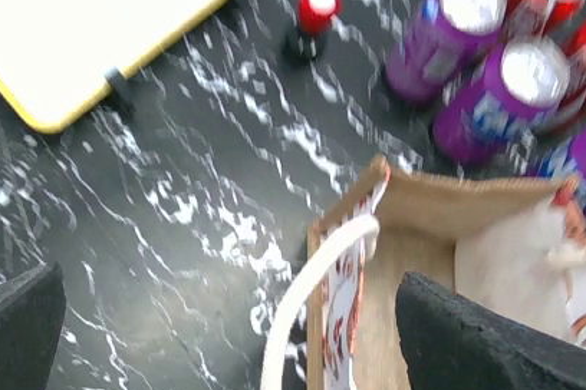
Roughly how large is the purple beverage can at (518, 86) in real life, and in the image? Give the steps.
Real span ~ 12.3 cm
Edge pixels: (455, 161), (553, 45)
Apparent span = sqrt((553 - 455)**2 + (161 - 45)**2) = 152 px
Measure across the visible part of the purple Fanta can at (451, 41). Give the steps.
Real span ~ 6.1 cm
Edge pixels: (419, 8), (471, 62)
Apparent span = sqrt((471 - 419)**2 + (62 - 8)**2) = 75 px
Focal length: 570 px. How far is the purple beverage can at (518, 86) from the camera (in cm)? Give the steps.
Depth = focal length * real span / apparent span = 570 * 12.3 / 152 = 46.1 cm
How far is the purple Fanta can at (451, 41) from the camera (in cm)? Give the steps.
Depth = focal length * real span / apparent span = 570 * 6.1 / 75 = 46.4 cm
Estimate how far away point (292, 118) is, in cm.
51.6
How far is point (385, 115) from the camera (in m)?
0.528
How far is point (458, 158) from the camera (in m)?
0.511
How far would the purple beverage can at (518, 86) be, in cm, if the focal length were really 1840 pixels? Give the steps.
Depth = focal length * real span / apparent span = 1840 * 12.3 / 152 = 148.9 cm
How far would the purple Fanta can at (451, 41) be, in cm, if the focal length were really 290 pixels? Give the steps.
Depth = focal length * real span / apparent span = 290 * 6.1 / 75 = 23.6 cm
